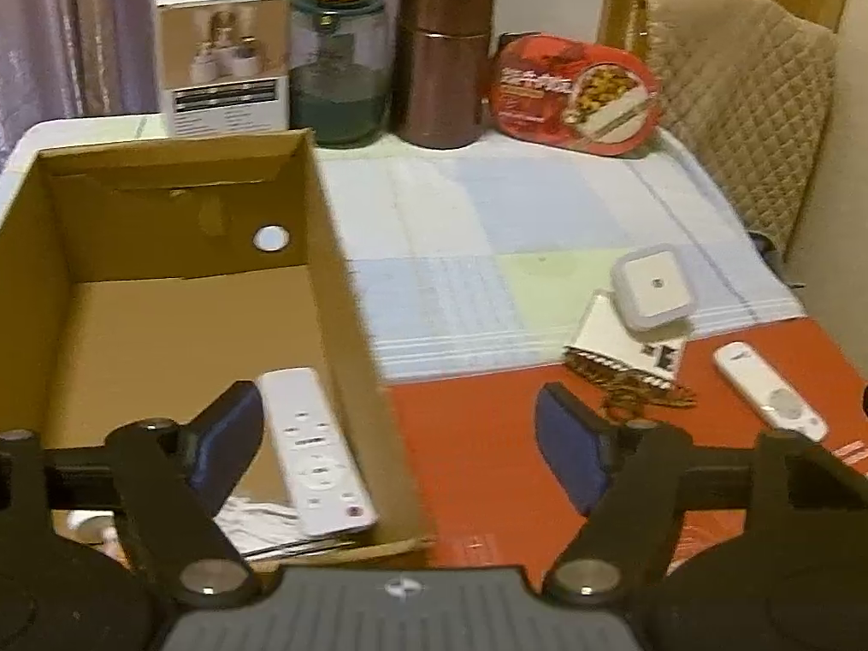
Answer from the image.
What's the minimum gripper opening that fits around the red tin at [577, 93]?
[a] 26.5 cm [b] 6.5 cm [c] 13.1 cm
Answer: c
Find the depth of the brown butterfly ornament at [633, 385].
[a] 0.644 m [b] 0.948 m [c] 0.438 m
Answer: c
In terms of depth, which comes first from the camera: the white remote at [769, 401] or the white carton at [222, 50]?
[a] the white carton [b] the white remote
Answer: b
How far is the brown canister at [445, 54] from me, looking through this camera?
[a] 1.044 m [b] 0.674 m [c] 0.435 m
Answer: b
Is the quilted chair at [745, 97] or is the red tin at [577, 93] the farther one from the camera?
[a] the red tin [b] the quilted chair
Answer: b
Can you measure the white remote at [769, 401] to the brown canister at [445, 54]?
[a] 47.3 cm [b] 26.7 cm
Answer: a
